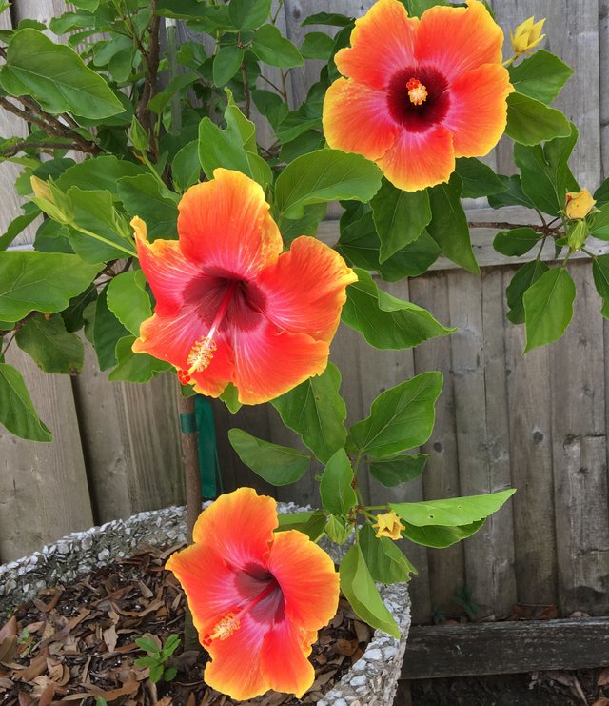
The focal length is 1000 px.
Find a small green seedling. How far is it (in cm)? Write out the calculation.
Location: (158, 657)
Opposite edges: (155, 640), (165, 680)
Span in the image = √((165 - 155)² + (680 - 640)²) = 41 px
Real span ≈ 4.7 cm
Distance = focal length × real span / span in the image = 1000 × 4.7 / 41 = 114.6 cm
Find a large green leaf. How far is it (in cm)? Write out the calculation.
Location: (451, 510)
Opposite edges: (400, 515), (515, 492)
Span in the image = √((515 - 400)² + (515 - 492)²) = 117 px
Real span ≈ 8.8 cm
Distance = focal length × real span / span in the image = 1000 × 8.8 / 117 = 75.2 cm
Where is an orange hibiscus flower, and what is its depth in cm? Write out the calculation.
Location: (240, 294)
Opposite edges: (183, 197), (293, 386)
Span in the image = √((293 - 183)² + (386 - 197)²) = 219 px
Real span ≈ 14.8 cm
Distance = focal length × real span / span in the image = 1000 × 14.8 / 219 = 67.6 cm
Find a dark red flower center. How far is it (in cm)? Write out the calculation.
Location: (418, 98)
Opposite edges: (418, 67), (418, 131)
Span in the image = 131 - 67 = 64 px
Real span ≈ 5.0 cm
Distance = focal length × real span / span in the image = 1000 × 5.0 / 64 = 78.1 cm
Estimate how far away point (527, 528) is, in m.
1.68
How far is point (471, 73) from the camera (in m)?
0.73
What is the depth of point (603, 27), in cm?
145.8
